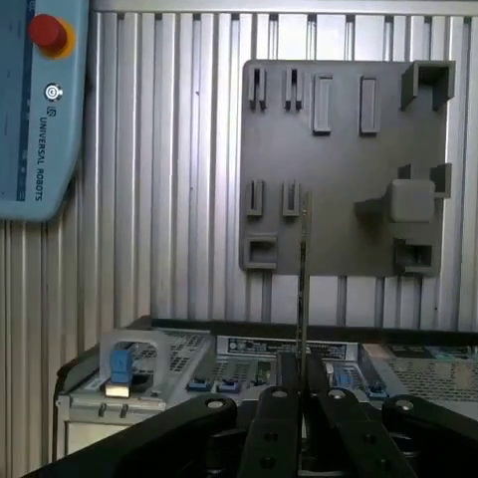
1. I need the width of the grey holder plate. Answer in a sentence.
I'd say 0.201 metres.
